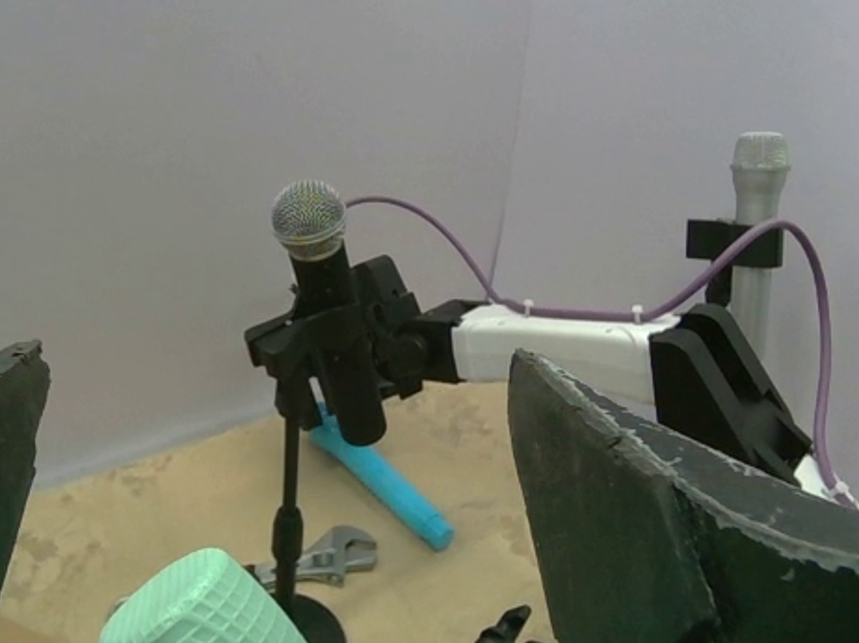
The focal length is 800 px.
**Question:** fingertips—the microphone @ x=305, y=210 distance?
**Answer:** 38.1 cm

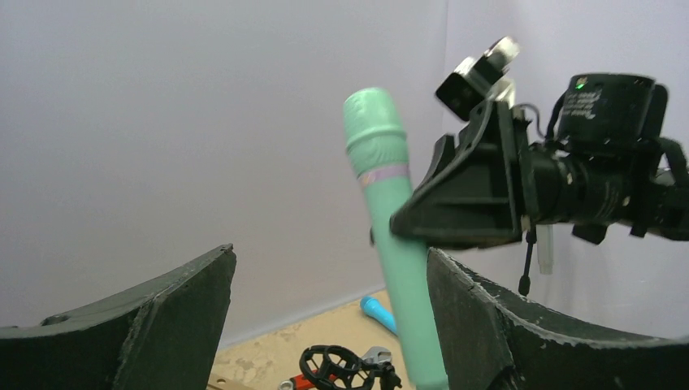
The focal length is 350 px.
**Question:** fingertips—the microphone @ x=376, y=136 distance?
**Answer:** 11.5 cm

